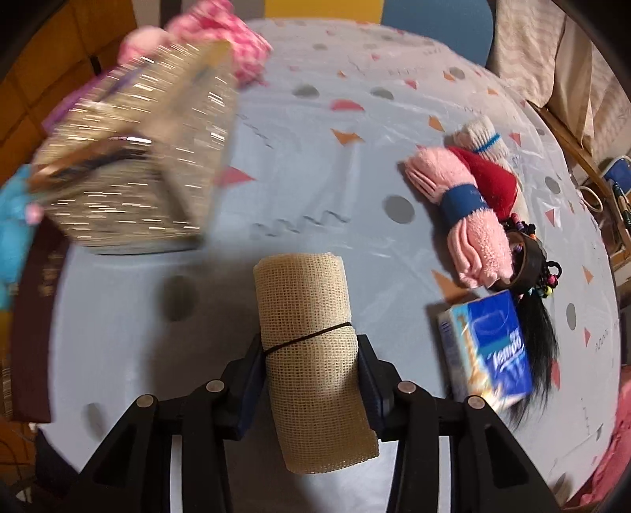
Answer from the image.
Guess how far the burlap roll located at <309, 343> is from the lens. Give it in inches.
3.9 in.
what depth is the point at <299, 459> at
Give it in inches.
3.3 in.
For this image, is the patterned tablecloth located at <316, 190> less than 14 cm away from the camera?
No.
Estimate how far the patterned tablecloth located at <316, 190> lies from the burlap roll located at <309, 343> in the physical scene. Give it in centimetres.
12.3 cm.
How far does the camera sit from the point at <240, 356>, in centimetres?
13.1 cm.
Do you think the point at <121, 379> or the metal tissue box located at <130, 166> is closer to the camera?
The metal tissue box located at <130, 166>.
